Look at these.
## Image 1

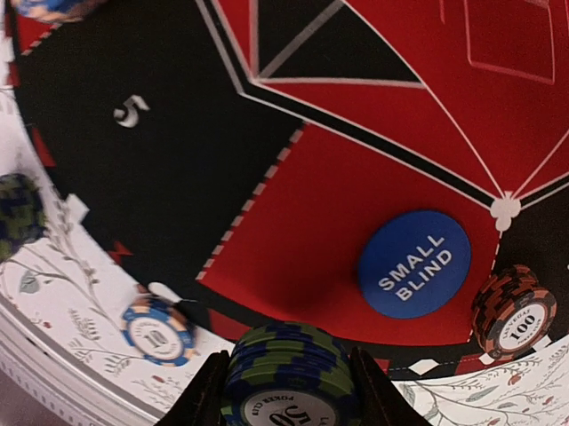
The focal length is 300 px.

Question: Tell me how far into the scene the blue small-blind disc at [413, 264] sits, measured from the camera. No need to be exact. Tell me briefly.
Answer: 11 cm, roughly.

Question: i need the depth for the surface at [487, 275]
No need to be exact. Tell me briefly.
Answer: Around 11 cm.

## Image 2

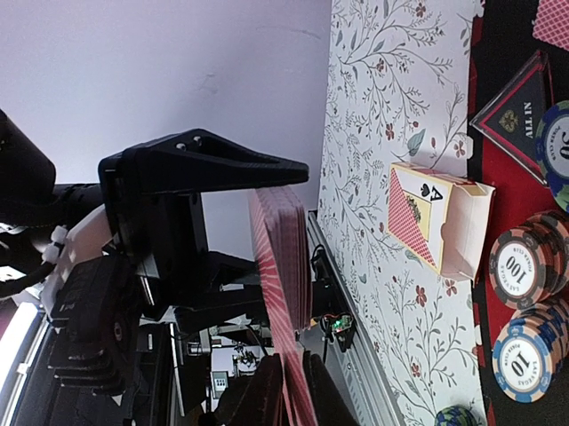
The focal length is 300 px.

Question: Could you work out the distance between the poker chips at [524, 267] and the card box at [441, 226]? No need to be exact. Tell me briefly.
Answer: roughly 7 cm

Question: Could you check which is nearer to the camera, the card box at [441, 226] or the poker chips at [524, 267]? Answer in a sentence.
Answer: The closer one is the poker chips.

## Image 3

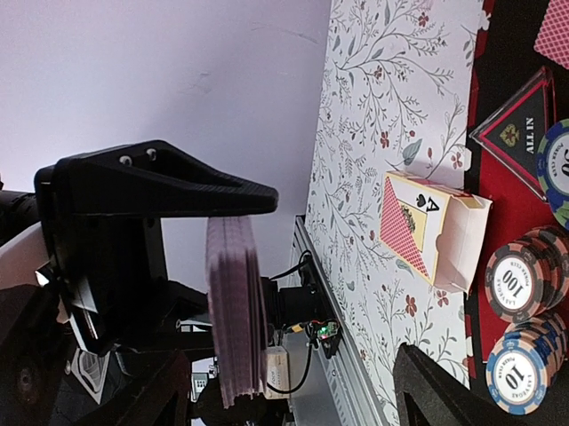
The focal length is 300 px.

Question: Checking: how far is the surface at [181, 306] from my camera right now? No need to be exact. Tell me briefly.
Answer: Close to 16 cm.

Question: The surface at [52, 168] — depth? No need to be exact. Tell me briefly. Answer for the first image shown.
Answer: Estimated at 11 cm.

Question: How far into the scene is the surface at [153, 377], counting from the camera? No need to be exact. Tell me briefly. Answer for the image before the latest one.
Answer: Looks like 424 cm.

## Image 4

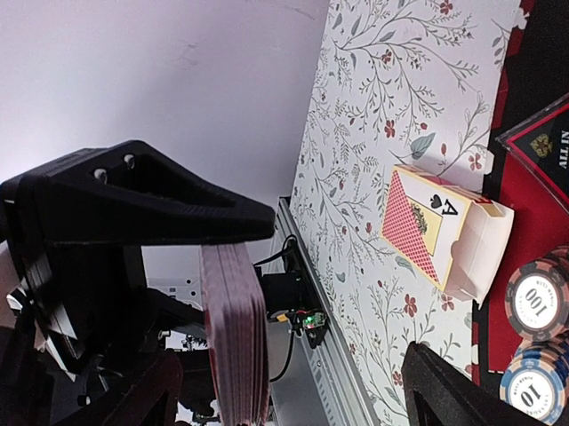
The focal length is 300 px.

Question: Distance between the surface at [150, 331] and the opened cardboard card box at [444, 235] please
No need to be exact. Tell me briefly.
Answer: Somewhere around 18 cm.

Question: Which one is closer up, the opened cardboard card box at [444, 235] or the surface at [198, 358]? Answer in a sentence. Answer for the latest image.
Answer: The surface at [198, 358] is closest.

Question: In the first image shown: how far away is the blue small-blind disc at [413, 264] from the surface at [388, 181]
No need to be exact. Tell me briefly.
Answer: About 3 cm, straight-line.

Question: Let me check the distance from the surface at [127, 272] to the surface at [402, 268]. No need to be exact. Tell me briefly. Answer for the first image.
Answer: Roughly 12 cm.

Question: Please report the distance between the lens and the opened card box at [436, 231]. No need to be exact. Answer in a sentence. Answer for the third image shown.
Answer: The depth is 18 cm.

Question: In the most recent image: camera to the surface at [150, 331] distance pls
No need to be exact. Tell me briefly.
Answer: Depth: 13 cm.

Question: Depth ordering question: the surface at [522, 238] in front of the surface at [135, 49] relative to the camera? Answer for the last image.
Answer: Yes.

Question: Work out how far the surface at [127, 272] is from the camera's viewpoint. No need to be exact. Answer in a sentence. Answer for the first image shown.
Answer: Its depth is about 13 cm.

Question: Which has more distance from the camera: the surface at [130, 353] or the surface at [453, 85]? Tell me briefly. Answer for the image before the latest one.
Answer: The surface at [453, 85], I'd say.

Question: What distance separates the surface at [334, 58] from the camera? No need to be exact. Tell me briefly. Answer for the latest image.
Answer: Somewhere near 38 cm.

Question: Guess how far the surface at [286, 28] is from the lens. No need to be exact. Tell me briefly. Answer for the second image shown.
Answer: Close to 47 cm.

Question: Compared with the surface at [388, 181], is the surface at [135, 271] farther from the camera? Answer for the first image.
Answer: Yes.

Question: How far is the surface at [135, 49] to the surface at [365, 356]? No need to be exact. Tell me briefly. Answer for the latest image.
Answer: 55 cm

